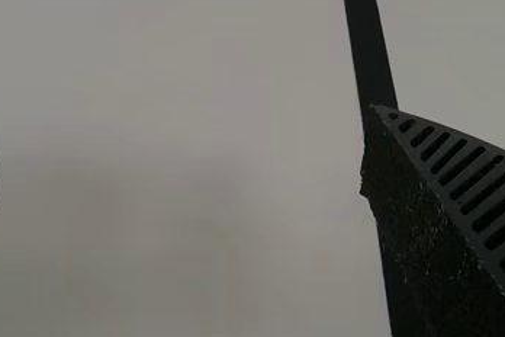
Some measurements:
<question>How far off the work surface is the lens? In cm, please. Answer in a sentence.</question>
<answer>The camera is at 28.3cm.</answer>
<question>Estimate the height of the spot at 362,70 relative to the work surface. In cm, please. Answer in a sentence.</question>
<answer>It's 0.0cm up.</answer>
